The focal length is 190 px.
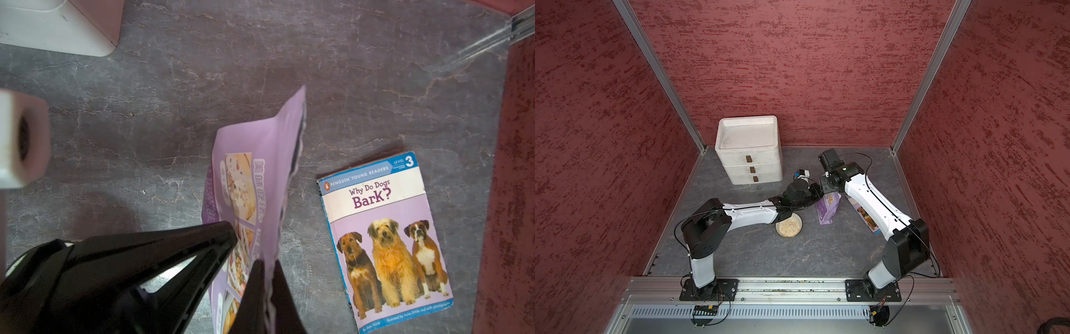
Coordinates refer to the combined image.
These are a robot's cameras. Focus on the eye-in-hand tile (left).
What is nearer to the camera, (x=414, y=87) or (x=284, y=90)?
(x=284, y=90)

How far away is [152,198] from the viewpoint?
0.263m

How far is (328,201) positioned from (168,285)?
229mm

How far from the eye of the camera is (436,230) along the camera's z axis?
30.8 centimetres

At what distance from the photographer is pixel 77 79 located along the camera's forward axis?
25.9cm

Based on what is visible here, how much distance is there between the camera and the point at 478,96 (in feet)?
1.071

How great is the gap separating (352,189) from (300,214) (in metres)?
0.087

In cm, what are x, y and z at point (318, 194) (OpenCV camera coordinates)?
(8.4, 4.4, 29.0)

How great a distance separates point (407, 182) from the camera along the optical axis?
28.1 cm

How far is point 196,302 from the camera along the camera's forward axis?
0.355ft

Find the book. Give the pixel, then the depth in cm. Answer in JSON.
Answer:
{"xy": [384, 236], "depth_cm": 28.5}

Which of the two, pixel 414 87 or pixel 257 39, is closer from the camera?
pixel 257 39

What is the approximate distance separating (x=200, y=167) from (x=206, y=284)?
0.180 metres

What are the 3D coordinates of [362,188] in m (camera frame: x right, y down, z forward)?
(0.149, 0.036, 0.286)

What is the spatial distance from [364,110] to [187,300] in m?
0.322

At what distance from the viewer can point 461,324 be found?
1.005 feet

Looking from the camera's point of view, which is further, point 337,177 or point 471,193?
point 471,193

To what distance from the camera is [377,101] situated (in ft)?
1.005
